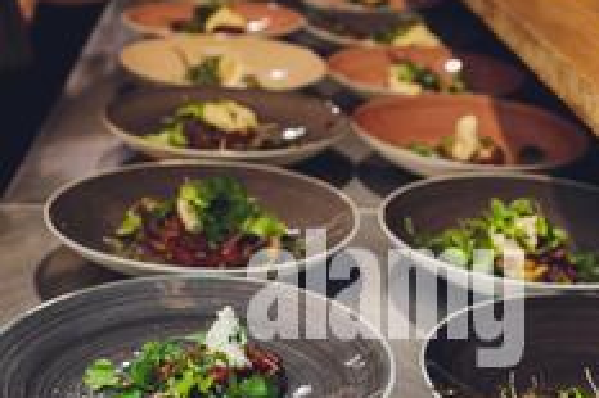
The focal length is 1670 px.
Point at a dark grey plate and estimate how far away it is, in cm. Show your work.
Pixel: (163, 181)
Opposite edges: (44, 211), (358, 214)
Size in pixels = √((358 - 44)² + (214 - 211)²) = 314 px
Actual size ≈ 29.4 cm
Distance = focal length × actual size / size in pixels = 1670 × 29.4 / 314 = 156.4 cm
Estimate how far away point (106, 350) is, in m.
1.332
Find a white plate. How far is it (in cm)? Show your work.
Pixel: (237, 47)
Opposite edges: (122, 55), (325, 65)
Size in pixels = √((325 - 122)² + (65 - 55)²) = 203 px
Actual size ≈ 24.1 cm
Distance = focal length × actual size / size in pixels = 1670 × 24.1 / 203 = 198.3 cm
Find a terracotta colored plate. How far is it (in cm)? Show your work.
Pixel: (494, 124)
Opposite edges: (353, 121), (587, 142)
Size in pixels = √((587 - 353)² + (142 - 121)²) = 235 px
Actual size ≈ 25.2 cm
Distance = focal length × actual size / size in pixels = 1670 × 25.2 / 235 = 179.1 cm
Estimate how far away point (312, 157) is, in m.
1.770
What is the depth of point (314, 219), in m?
1.571
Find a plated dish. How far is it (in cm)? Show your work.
Pixel: (201, 219)
Opposite edges: (44, 214), (358, 222)
Size in pixels = √((358 - 44)² + (222 - 214)²) = 314 px
Actual size ≈ 28.6 cm
Distance = focal length × actual size / size in pixels = 1670 × 28.6 / 314 = 152.1 cm
